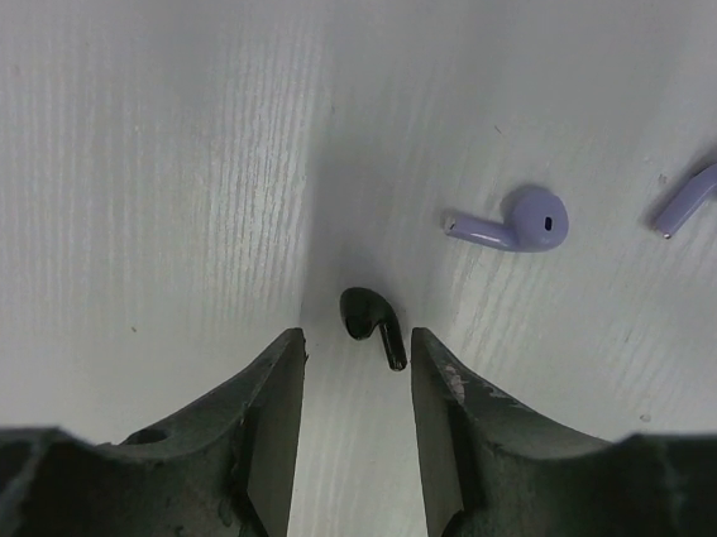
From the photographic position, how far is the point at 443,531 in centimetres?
8.9

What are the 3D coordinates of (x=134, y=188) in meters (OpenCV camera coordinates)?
(-0.064, -0.023, 0.142)

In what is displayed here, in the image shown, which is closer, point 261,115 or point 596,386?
point 261,115

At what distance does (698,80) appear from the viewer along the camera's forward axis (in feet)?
0.412

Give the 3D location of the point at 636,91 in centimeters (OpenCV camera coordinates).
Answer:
(7.2, -4.6, 12.7)

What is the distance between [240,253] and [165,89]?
0.049m

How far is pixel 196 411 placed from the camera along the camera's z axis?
0.284ft

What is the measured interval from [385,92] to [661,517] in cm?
11.7

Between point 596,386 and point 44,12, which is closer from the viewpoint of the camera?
point 44,12

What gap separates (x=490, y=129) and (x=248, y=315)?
0.294 ft

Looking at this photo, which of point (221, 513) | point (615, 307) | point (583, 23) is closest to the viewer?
point (221, 513)

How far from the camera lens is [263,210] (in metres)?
0.142

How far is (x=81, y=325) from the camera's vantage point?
0.519ft

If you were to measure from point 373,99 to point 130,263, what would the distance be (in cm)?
8.7

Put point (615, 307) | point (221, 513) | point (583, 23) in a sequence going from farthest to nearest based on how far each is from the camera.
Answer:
1. point (615, 307)
2. point (583, 23)
3. point (221, 513)

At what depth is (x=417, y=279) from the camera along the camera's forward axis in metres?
0.148

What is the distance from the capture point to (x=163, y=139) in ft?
0.447

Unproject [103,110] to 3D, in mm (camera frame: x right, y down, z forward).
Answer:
(-69, -43, 134)

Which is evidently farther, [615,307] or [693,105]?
[615,307]

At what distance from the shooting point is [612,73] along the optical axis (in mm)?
126

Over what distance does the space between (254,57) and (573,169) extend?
0.090 meters

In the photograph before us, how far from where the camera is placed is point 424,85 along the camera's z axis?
0.129 m

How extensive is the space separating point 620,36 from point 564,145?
29 mm
